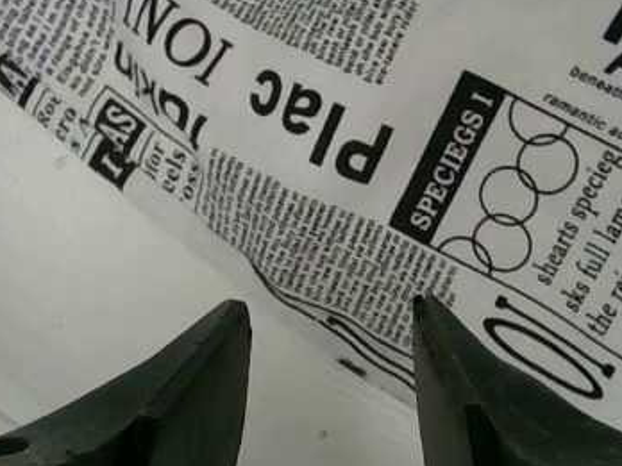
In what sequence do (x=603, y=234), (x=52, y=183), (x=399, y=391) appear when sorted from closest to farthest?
(x=603, y=234) < (x=399, y=391) < (x=52, y=183)

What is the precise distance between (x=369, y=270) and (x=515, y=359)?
0.189 feet

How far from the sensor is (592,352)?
0.728 ft

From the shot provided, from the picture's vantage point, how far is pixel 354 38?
0.770 feet

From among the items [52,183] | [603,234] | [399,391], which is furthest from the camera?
[52,183]

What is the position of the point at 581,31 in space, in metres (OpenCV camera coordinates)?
(0.083, -0.062, 0.211)

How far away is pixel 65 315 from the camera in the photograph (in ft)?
0.966

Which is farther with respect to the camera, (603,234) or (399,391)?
(399,391)

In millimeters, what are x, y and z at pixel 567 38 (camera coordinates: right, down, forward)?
(80, -60, 213)

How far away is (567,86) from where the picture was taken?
215 mm

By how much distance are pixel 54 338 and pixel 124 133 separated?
0.092m

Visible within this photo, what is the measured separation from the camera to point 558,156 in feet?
0.715

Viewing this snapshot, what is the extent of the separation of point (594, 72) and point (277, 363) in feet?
0.487

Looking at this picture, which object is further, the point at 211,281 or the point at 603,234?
the point at 211,281

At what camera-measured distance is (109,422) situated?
8.5 cm

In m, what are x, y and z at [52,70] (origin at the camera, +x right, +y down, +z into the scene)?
(-0.101, -0.064, 0.281)

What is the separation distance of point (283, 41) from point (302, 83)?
0.64 inches

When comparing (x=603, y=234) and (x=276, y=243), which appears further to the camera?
(x=276, y=243)

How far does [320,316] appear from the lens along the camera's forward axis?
0.833 ft

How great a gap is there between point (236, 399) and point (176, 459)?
0.141 ft

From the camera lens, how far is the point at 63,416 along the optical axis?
0.089 metres

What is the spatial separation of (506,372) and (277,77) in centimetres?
16.9

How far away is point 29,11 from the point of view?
0.281 meters
